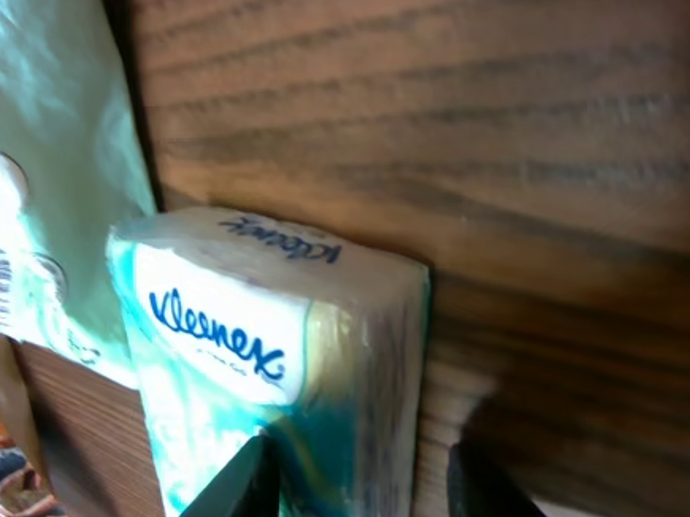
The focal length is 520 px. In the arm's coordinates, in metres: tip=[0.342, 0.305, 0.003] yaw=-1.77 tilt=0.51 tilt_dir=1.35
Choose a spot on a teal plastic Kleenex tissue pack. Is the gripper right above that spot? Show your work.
Teal plastic Kleenex tissue pack: pixel (0, 81)
Where the gripper would land: (378, 463)
Gap right in the picture ≈ -0.061 m
Gap up in the picture ≈ 0.065 m
Picture right, in the arm's axes = (cos(yaw), sin(yaw)) = (cos(-1.77), sin(-1.77)) = (-0.198, -0.980)
Picture up, in the arm's axes = (-sin(yaw), cos(yaw)) = (0.980, -0.198)
Move = gap right × picture right + gap up × picture up = -0.061 × (-0.198, -0.980) + 0.065 × (0.980, -0.198) = (0.076, 0.047) m
Goal = tip + move = (0.342, 0.305) + (0.076, 0.047) = (0.418, 0.352) m
Distance to move = √(0.076² + 0.047²) = 0.089 m
Lined up (within 0.02 m)? 0.089 ≥ 0.02, so no
